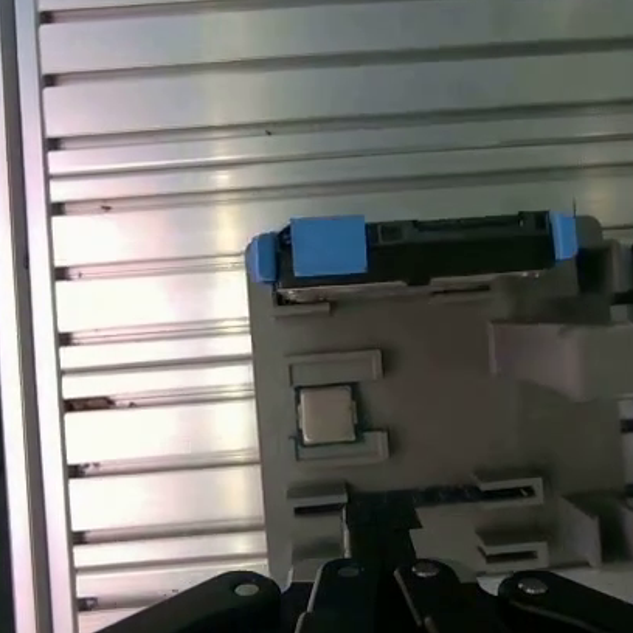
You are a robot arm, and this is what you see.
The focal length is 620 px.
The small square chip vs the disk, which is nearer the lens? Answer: The disk
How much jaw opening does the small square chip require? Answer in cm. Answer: Around 3.3 cm
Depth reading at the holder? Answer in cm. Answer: Around 36.7 cm
